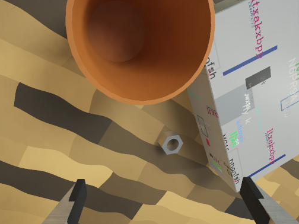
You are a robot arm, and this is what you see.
The estimated depth of the box at pixel (x=251, y=88) from the camera is 0.21 metres.
From the lens, pixel (x=291, y=128) is about 0.25 metres away.
The nearer to the camera, of the cup at pixel (x=141, y=44) and pixel (x=129, y=191), is the cup at pixel (x=141, y=44).
The actual distance between the cup at pixel (x=141, y=44) and the box at pixel (x=251, y=88) is close to 0.12 metres.
From the look of it, the nut at pixel (x=172, y=146) is 0.27 metres from the camera.
Along the camera's viewing axis, pixel (x=209, y=168) is 0.31 metres out.
The z-distance from the camera to pixel (x=95, y=97) is 0.22 metres.
Of pixel (x=9, y=157) and pixel (x=177, y=34), the more remote from the camera is pixel (x=9, y=157).
